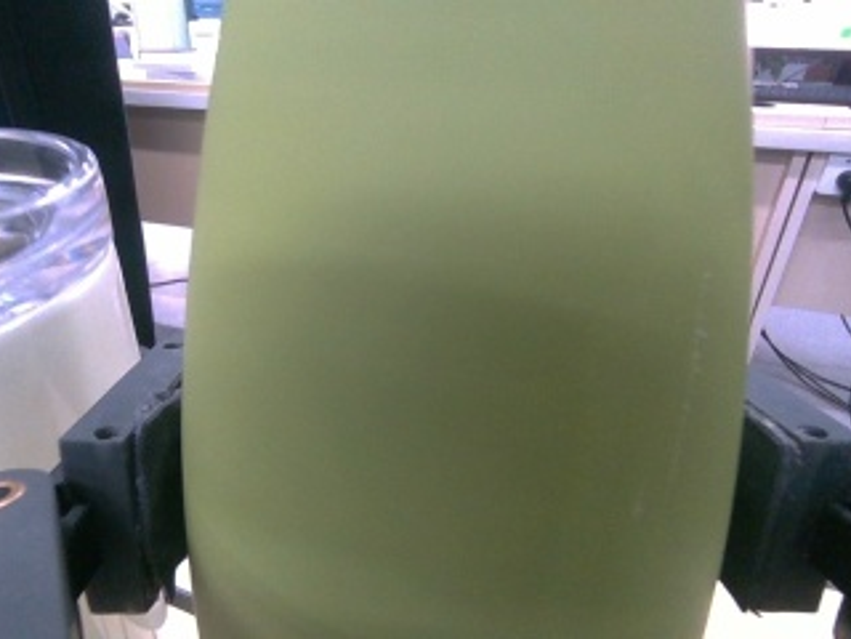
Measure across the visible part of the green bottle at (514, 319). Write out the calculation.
True size ~ 5.8 cm
Edges: (190, 319), (748, 319)
Size in pixels = 748 - 190 = 558 px
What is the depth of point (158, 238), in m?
1.730
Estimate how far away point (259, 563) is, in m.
0.066
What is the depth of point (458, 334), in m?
0.054
